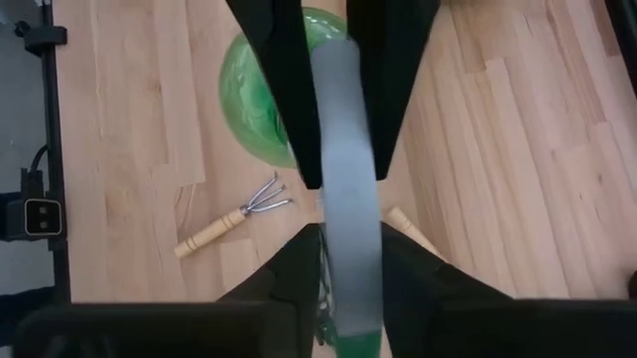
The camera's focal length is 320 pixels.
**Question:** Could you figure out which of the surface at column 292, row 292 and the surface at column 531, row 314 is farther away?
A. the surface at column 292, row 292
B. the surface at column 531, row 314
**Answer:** A. the surface at column 292, row 292

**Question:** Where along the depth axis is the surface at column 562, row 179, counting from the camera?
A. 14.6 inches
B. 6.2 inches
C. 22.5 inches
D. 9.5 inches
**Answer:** A. 14.6 inches

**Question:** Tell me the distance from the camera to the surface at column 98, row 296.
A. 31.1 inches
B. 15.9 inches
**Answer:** B. 15.9 inches

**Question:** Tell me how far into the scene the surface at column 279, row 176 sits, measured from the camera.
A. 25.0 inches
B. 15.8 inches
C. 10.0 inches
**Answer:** B. 15.8 inches

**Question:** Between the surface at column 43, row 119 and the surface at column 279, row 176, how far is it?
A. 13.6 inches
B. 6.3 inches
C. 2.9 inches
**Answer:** A. 13.6 inches

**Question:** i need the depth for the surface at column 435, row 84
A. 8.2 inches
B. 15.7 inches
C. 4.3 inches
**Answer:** B. 15.7 inches

